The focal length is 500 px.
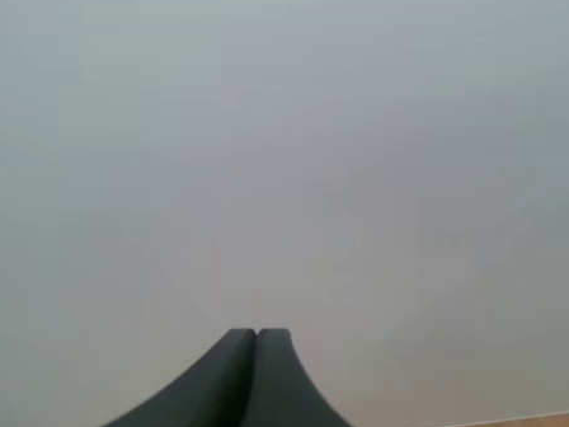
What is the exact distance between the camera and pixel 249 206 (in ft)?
1.468

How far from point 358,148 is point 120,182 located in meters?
0.209

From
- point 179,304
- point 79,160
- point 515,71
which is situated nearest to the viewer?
point 515,71

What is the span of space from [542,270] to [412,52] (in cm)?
25.6

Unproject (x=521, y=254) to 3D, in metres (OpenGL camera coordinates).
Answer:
(0.231, -0.040, -0.469)

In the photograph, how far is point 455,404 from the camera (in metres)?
0.553

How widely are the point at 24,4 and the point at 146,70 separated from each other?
96 mm

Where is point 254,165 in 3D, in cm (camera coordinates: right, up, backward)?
(-2.5, 4.1, -43.1)

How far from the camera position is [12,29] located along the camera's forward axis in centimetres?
38.4

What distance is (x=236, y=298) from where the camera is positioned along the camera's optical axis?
1.609 feet

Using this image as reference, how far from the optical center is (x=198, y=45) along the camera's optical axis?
387 mm

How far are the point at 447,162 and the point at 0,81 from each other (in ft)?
1.221

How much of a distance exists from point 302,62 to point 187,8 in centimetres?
9.5

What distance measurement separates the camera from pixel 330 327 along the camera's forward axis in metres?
0.506

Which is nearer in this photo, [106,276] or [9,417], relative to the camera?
[106,276]

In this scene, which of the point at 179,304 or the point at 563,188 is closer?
the point at 563,188

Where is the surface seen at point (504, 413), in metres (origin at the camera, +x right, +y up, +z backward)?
(0.259, -0.236, -0.559)

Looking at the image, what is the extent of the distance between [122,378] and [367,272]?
0.288 meters

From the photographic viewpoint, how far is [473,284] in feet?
1.584

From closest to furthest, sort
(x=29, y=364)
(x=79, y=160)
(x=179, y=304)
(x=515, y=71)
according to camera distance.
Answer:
(x=515, y=71)
(x=79, y=160)
(x=179, y=304)
(x=29, y=364)

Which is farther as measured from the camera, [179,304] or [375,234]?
[179,304]

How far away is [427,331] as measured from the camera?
50.9cm

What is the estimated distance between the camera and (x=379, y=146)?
423 millimetres
